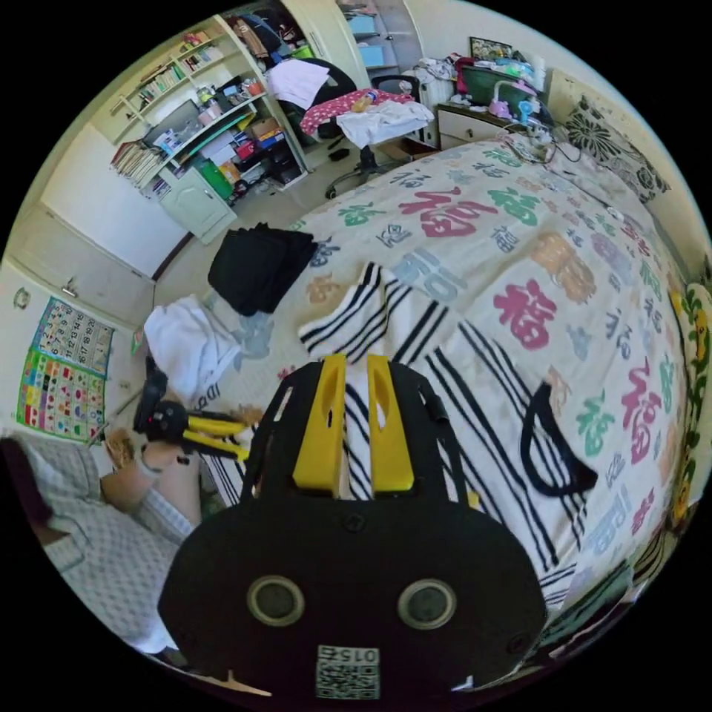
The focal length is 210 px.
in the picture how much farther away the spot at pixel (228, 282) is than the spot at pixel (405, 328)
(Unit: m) 0.078
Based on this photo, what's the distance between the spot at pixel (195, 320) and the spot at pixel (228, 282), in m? 0.115
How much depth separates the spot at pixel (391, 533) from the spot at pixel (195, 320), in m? 0.326
